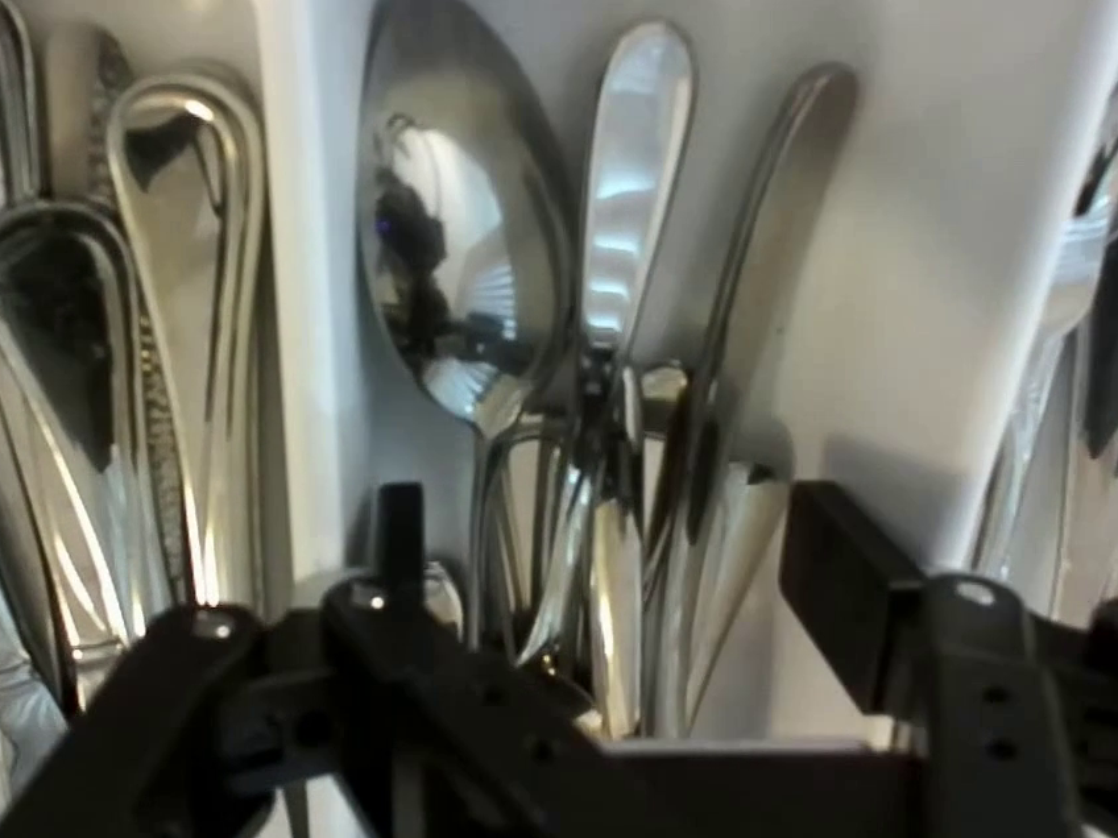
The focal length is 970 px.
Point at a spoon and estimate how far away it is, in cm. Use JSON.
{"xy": [460, 167], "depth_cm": 14.2}
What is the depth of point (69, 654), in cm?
17.1
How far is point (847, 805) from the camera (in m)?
0.09
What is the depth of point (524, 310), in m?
0.15
